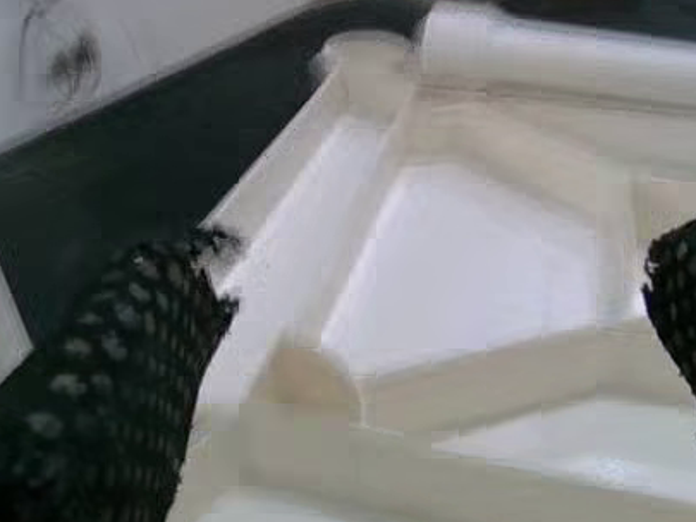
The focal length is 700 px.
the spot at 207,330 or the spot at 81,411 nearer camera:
The spot at 81,411
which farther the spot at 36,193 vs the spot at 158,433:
The spot at 36,193
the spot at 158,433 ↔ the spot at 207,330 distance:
1.8 centimeters
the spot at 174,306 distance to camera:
8.4 centimeters
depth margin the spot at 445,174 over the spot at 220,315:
27.4 centimeters
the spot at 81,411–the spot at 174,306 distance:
2.0 centimeters
